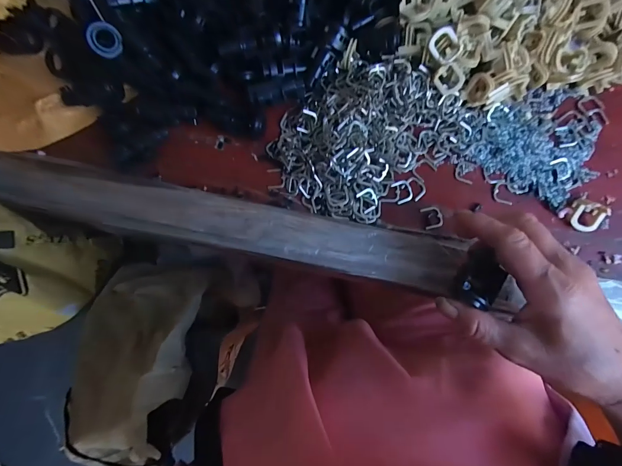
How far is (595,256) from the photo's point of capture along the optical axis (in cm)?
27.5

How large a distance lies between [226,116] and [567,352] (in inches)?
11.93

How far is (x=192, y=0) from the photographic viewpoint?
0.973 feet

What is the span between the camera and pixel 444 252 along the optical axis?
263mm

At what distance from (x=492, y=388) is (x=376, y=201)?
0.617 ft

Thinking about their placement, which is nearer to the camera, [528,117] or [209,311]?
[528,117]

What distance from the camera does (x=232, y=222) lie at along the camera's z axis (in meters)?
0.28

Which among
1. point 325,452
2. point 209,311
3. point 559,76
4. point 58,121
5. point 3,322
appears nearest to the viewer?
point 325,452

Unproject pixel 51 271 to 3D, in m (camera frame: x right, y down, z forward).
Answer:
(-0.683, 0.102, 0.871)

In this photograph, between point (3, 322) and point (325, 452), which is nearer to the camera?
point (325, 452)

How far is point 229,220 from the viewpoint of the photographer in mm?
277

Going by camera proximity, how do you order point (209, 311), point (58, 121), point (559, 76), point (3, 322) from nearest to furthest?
point (559, 76)
point (58, 121)
point (209, 311)
point (3, 322)

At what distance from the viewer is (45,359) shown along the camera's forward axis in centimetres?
107.4

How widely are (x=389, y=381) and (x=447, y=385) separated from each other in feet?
0.15

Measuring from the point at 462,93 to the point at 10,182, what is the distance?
1.374ft

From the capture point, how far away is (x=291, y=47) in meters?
0.29

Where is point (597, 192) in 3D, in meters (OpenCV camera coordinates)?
(0.245, -0.035, 0.284)

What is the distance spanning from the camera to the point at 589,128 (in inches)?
11.50

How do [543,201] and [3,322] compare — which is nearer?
[543,201]

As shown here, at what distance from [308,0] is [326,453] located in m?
0.38

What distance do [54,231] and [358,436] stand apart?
3.128ft

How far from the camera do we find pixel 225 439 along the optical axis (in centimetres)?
31.9

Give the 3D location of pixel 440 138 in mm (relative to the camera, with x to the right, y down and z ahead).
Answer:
(116, -85, 297)
